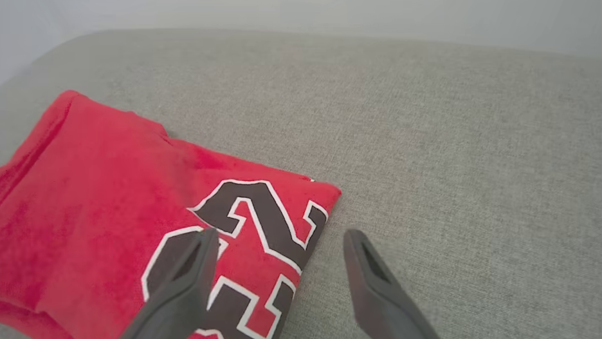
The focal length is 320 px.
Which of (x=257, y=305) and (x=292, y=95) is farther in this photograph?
(x=292, y=95)

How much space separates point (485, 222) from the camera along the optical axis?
0.588ft

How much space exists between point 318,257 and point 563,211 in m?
0.136

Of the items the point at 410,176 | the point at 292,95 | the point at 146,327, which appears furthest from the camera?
the point at 292,95

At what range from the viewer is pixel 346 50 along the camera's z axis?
335 mm

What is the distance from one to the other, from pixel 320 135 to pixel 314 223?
0.084 m

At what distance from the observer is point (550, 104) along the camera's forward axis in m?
0.237

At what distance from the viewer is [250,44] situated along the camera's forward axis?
0.373 m

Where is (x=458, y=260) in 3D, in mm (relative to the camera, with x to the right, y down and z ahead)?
(81, 47, 168)

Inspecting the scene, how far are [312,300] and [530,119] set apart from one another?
0.631 feet

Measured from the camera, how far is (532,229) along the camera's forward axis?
0.571ft

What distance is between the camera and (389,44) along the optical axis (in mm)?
336

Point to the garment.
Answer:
(110, 229)

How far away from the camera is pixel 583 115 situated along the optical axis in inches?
8.95

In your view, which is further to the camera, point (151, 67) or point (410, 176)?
point (151, 67)

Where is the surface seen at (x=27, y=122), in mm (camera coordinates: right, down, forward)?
(-319, -56, 342)

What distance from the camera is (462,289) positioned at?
0.520ft

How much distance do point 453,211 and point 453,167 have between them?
1.28 inches
